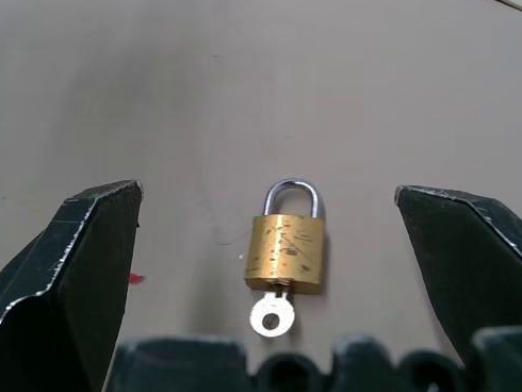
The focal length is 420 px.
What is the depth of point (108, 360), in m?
0.074
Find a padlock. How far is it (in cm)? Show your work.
Position in the image: (288, 242)
Edge pixels: (248, 255), (321, 259)
Apparent size = sqrt((321 - 248)^2 + (259 - 255)^2) = 73 px
True size ≈ 2.1 cm
Depth = focal length * true size / apparent size = 420 * 2.1 / 73 = 12.1 cm
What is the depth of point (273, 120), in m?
0.161
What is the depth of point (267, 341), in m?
0.112
